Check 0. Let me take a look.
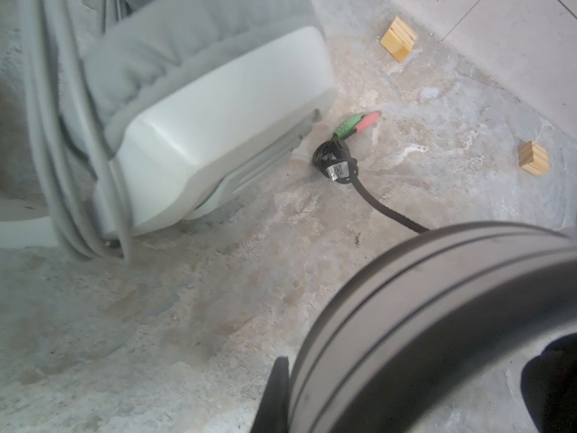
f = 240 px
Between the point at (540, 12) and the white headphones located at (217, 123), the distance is four hundred forty-three millimetres.
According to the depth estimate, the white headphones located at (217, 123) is seventy-four millimetres from the camera.
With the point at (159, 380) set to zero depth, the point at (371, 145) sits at one hundred millimetres.
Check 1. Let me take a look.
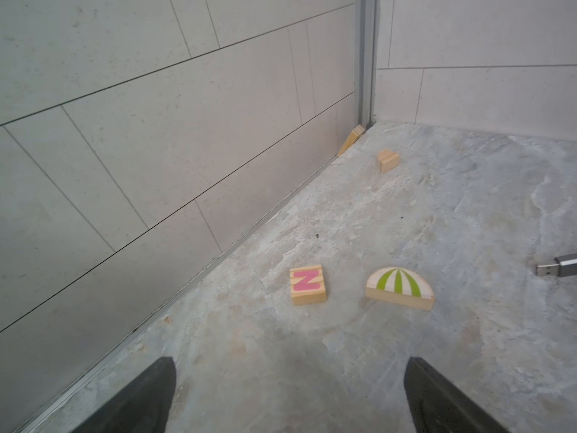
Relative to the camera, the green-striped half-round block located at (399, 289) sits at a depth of one hundred ninety millimetres.
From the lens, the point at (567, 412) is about one hundred thirty-one millimetres away.
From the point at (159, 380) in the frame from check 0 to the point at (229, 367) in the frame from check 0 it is thirty-six millimetres.
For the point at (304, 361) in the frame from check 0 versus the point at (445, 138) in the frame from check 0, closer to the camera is the point at (304, 361) in the frame from check 0.
